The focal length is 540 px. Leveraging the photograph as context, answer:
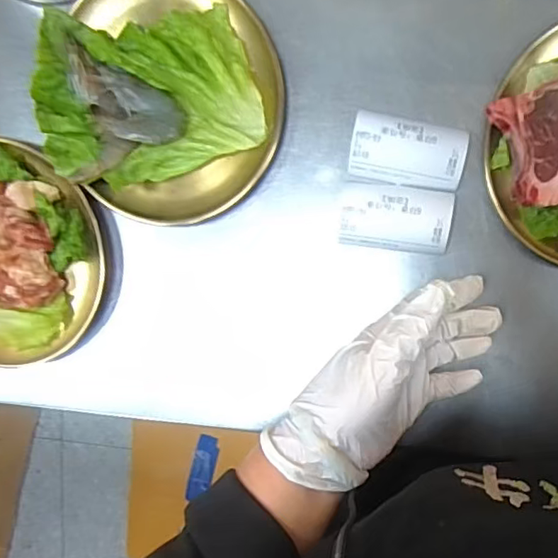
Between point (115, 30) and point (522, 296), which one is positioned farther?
point (115, 30)

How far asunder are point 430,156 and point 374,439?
0.652 feet

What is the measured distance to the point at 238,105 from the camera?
1.379ft

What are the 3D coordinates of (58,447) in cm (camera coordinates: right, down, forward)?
(-51.0, 40.9, 130.3)

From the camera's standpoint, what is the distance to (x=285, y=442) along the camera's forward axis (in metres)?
0.303

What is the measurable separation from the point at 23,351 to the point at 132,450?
0.951 m

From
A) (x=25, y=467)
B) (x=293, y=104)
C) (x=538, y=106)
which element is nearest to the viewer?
(x=538, y=106)

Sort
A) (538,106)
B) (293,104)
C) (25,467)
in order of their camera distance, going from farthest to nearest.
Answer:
(25,467)
(293,104)
(538,106)

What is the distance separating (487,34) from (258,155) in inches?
7.05

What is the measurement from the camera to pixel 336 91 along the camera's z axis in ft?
1.364

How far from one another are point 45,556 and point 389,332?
1.387 meters

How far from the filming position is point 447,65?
409 mm

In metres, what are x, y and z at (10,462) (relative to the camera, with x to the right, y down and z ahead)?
(-0.645, 0.458, 1.357)

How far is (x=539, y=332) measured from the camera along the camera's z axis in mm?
385

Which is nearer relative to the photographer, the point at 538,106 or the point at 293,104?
the point at 538,106

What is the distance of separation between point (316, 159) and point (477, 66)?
12.9 centimetres

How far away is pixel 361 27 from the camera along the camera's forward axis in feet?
1.362

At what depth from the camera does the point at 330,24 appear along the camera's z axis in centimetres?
41.9

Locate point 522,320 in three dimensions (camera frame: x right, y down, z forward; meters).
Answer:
(0.183, 0.032, 0.387)

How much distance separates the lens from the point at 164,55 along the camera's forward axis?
1.421 ft

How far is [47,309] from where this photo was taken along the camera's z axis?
0.449 meters

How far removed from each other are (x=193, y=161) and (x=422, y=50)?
6.98 inches
